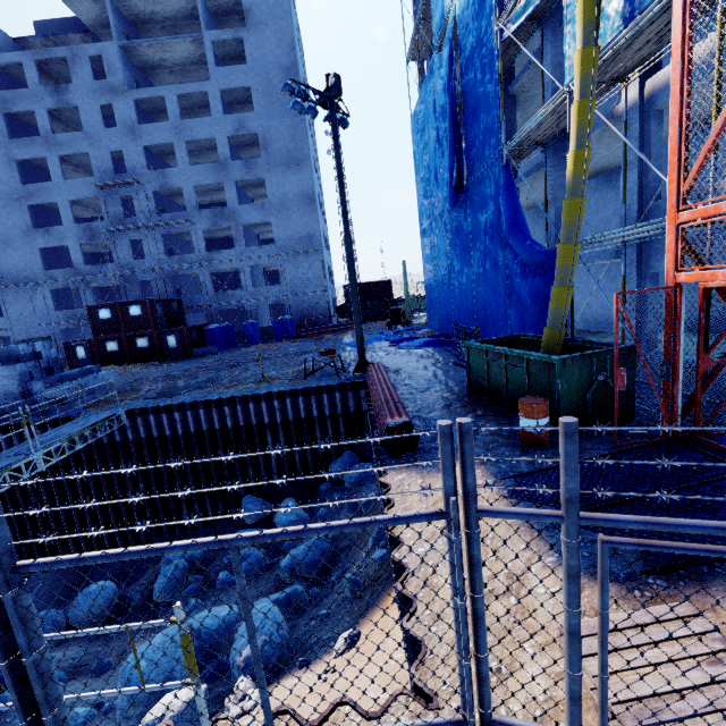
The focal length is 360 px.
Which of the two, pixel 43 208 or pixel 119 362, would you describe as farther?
pixel 43 208

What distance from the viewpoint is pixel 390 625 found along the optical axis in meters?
5.06

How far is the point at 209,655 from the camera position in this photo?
702 centimetres

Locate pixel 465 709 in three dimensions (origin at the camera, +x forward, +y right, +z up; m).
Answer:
(1.74, 0.49, -1.66)

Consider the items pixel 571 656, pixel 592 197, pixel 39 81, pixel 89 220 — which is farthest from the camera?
pixel 89 220

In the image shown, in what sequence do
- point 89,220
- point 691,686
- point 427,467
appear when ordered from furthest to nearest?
point 89,220
point 427,467
point 691,686

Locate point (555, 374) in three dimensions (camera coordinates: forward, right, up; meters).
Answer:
(7.31, 3.87, -0.24)

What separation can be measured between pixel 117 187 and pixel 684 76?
1688 inches

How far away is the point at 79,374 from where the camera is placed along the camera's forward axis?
16969mm

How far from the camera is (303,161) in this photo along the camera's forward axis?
35062 mm

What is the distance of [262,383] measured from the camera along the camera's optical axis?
53.1 feet

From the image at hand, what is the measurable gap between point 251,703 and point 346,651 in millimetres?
1480

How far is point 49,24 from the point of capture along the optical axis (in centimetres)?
3916

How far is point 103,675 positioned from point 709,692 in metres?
12.0

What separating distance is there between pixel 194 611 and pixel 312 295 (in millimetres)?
30143

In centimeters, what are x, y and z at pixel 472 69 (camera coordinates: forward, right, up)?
(1511, 456, 1221)

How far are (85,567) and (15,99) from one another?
1675 inches

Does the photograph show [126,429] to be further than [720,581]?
Yes

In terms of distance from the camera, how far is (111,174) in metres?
34.7

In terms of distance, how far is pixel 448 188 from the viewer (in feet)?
61.0

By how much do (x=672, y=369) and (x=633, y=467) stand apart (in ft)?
5.90

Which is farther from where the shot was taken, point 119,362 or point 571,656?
point 119,362

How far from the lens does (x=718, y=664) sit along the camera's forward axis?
2.64 m
